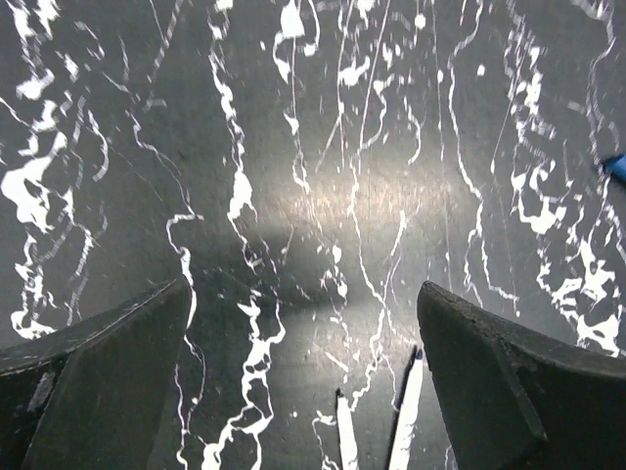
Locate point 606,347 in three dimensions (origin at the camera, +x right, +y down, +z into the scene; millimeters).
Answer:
(194, 71, 244)

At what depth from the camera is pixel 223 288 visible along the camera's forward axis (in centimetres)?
23.1

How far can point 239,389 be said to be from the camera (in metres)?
0.231

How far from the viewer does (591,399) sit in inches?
2.39

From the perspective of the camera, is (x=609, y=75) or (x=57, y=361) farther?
(x=609, y=75)

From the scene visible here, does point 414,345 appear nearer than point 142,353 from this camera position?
No

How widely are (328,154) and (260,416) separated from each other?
16.4 centimetres

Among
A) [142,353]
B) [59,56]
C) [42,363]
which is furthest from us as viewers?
[59,56]

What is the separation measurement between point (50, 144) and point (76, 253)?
66mm

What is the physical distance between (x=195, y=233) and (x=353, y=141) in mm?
111

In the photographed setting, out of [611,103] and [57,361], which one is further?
[611,103]

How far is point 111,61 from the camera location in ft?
0.744

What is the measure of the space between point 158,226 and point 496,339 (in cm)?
19.4

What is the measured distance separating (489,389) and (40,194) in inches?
9.81

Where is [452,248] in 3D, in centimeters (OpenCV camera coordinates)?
(9.1, 0.7, 23.8)

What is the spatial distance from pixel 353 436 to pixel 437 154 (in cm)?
18.2

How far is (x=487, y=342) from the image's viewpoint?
9.2 cm

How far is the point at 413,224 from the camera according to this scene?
0.777 feet

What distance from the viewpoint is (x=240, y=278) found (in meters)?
0.231

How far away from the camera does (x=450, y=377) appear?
0.116 m

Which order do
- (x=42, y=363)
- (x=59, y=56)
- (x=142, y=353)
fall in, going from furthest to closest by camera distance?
(x=59, y=56)
(x=142, y=353)
(x=42, y=363)

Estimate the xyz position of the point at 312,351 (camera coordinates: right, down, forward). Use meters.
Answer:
(0.004, 0.069, 0.234)

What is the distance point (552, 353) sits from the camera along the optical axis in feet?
0.248
